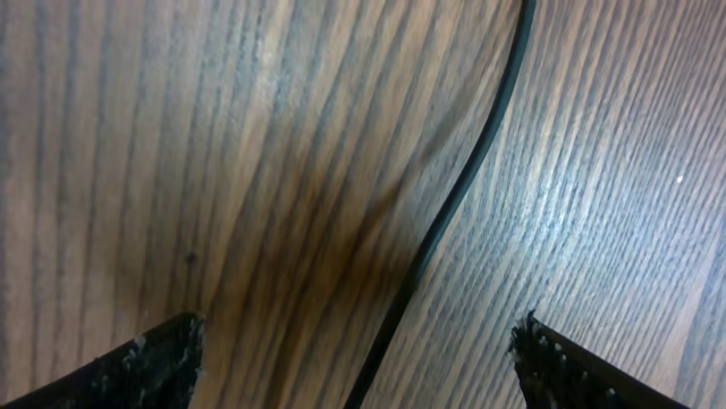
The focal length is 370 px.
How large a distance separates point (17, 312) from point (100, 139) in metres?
0.063

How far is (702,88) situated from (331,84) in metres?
0.119

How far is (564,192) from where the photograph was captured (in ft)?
0.396

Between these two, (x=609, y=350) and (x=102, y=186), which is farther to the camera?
(x=609, y=350)

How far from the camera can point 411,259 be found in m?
0.121

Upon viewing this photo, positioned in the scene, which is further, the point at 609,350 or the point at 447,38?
the point at 609,350

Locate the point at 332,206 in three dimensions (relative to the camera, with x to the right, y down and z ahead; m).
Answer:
(-0.010, 0.000, 0.116)

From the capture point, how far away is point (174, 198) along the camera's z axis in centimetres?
11.2

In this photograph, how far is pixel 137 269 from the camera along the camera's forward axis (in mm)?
115

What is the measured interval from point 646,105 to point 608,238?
4.5 cm

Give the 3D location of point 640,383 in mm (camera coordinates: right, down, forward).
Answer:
(47, 30, 62)

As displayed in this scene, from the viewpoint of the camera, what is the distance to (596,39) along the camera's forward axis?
0.112 m

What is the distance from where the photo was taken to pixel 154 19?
0.102 m

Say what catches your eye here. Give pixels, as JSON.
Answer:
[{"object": "cable", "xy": [455, 194]}]

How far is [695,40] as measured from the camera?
11.4 cm

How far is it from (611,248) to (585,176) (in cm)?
2.8

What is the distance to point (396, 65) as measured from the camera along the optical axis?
109 millimetres
